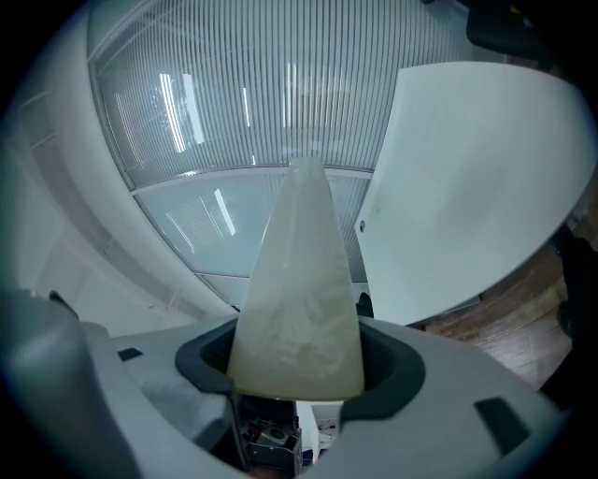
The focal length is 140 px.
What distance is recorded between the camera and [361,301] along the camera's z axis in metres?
1.15

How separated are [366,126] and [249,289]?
0.67m

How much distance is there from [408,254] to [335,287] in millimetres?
399

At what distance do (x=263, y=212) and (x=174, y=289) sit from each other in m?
2.52

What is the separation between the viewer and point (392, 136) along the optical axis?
396mm

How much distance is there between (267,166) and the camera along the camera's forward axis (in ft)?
1.95

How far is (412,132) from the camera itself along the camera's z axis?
0.957ft

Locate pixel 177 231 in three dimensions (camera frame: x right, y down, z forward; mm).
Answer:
(-994, -69, 925)

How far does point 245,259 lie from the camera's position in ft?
3.77

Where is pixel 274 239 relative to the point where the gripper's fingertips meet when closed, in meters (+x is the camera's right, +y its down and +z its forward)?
(-0.014, -0.053, 0.004)

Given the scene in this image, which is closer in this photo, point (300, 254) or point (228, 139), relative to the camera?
point (300, 254)

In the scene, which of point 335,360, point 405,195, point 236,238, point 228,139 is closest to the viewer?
point 335,360

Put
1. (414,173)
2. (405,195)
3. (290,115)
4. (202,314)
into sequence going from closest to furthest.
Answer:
(414,173), (405,195), (290,115), (202,314)

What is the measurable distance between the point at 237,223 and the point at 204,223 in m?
0.26

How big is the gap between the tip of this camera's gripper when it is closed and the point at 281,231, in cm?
6.1

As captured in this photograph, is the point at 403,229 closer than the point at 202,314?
Yes

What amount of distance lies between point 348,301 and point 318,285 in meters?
0.02

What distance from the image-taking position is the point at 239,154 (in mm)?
552

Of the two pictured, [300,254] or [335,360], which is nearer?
[335,360]

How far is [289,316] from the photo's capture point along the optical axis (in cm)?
7.6

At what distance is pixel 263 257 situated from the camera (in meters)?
0.10

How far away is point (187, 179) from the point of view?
0.62 metres

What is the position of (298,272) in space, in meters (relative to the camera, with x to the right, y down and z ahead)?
(-0.001, 0.022, 0.095)

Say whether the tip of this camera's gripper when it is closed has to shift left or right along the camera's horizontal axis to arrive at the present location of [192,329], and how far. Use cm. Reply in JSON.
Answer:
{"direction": "left", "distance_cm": 5.1}

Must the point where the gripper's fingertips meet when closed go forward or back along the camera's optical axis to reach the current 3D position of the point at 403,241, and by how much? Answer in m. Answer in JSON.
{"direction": "forward", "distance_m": 0.280}

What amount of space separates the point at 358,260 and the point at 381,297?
617 millimetres

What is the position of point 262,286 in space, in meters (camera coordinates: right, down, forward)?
(-0.025, 0.031, 0.089)
